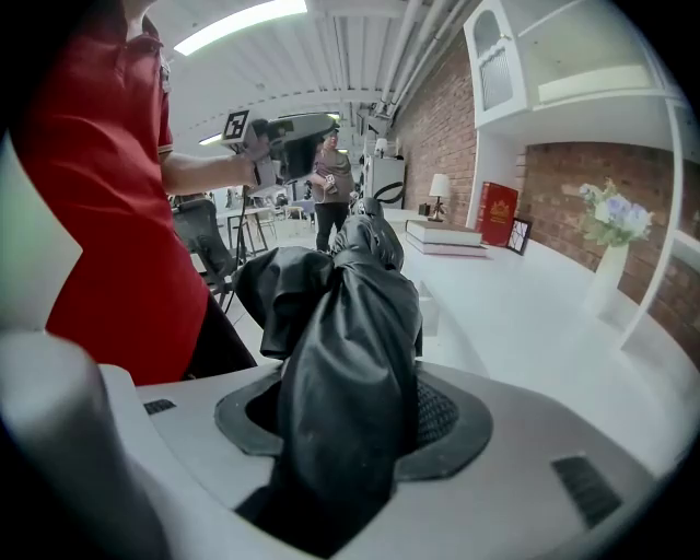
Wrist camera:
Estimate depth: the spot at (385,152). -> Its depth is about 242.5 cm.
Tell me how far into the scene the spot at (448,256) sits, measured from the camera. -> That's 46.1 cm.
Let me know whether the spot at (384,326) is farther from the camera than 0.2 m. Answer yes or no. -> No.
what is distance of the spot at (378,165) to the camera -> Somewhere near 232.8 cm.
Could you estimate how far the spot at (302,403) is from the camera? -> 6.1 cm, roughly.
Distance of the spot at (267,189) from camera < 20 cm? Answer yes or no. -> No.
